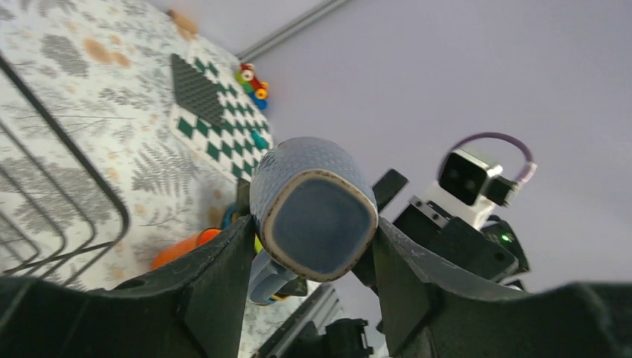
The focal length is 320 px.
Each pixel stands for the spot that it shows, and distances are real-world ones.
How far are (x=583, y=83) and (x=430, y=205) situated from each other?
0.706m

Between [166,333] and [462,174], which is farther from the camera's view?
[462,174]

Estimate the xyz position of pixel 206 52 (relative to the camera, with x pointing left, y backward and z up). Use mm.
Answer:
(278, -795, 324)

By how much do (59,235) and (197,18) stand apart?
621mm

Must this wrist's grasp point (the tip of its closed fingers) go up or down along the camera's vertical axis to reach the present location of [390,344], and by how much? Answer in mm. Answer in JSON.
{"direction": "down", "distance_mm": 36}

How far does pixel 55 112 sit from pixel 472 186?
470 millimetres

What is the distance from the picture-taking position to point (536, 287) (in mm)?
777

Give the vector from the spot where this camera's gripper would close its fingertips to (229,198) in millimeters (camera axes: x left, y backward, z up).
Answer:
(173, -491, -12)

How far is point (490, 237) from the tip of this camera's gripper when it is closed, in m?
0.245

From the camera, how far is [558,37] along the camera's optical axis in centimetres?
74.1

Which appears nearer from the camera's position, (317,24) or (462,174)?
(462,174)

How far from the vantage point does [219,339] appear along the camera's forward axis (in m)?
0.090

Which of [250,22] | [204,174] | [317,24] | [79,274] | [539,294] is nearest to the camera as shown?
[539,294]

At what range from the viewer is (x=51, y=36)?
41.7 centimetres

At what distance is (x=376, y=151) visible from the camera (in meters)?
0.881

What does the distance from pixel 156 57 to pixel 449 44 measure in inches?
26.96

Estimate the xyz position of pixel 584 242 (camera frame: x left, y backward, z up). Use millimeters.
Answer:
(-626, -743, -141)

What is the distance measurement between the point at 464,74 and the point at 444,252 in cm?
68.6

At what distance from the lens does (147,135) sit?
503mm

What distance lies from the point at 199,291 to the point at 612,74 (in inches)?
38.51

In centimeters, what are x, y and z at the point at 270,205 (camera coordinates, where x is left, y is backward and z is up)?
(1.8, -12.3, -0.9)

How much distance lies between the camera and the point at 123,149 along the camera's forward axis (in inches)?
17.70

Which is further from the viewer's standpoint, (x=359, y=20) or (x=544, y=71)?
(x=359, y=20)

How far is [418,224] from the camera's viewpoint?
0.993 feet

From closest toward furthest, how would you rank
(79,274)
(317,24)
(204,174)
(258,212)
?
1. (258,212)
2. (79,274)
3. (204,174)
4. (317,24)

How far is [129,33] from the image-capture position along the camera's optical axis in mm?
558

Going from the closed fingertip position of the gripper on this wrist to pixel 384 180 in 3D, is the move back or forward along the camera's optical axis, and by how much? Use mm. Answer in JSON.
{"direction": "forward", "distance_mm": 158}
